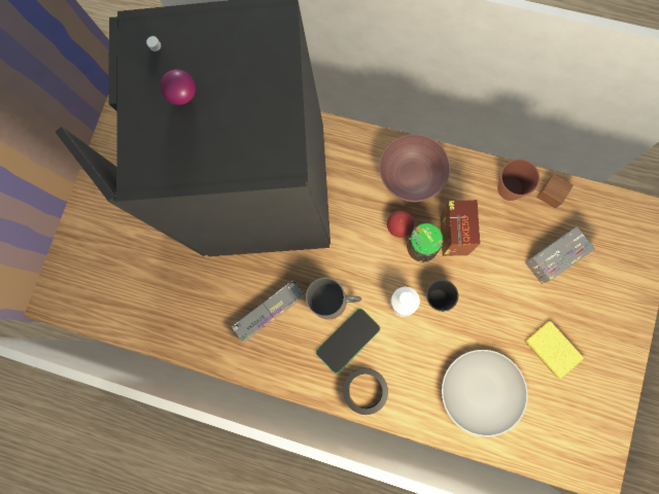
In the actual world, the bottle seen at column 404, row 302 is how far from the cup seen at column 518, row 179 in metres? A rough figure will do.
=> Roughly 0.4 m
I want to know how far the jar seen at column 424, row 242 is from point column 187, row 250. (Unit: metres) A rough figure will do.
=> Roughly 0.6 m
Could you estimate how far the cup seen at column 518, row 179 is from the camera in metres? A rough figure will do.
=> Roughly 1.4 m
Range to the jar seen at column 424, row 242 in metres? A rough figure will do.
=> Roughly 1.3 m
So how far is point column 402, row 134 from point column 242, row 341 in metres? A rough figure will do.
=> Roughly 0.6 m
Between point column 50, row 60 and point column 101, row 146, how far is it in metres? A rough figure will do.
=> Roughly 0.3 m
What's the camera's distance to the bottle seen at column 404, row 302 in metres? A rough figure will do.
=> Roughly 1.2 m
